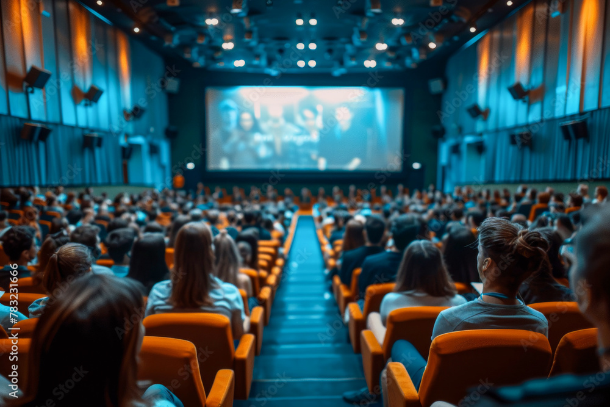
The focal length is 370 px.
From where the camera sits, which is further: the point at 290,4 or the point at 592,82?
the point at 290,4

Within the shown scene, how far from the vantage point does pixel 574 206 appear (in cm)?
541

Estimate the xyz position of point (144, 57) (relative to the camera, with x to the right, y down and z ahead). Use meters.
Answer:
(-5.93, -5.38, 13.74)

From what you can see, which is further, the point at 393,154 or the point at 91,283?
the point at 393,154

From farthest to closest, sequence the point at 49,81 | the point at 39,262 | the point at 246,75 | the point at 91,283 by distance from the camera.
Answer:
1. the point at 246,75
2. the point at 49,81
3. the point at 39,262
4. the point at 91,283

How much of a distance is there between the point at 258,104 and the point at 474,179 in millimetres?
9173

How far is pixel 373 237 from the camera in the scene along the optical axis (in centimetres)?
346

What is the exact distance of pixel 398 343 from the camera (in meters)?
1.86

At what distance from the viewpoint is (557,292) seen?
6.41 ft

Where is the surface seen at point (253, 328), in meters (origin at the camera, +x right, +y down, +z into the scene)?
(-0.37, 0.90, 2.67)

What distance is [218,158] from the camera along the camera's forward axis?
16672mm

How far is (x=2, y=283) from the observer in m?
2.36

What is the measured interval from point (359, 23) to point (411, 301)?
10.6m

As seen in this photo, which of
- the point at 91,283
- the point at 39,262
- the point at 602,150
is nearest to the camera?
the point at 91,283

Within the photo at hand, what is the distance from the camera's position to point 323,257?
637cm

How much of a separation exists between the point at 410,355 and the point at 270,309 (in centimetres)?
225

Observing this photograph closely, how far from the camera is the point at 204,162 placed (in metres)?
16.8

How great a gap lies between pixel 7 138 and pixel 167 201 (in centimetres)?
365

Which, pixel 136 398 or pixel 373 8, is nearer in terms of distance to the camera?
pixel 136 398

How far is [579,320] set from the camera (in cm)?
174

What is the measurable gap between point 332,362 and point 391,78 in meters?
16.0

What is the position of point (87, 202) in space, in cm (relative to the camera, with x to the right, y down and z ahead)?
(-388, -2, 664)

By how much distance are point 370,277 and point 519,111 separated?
33.6 ft
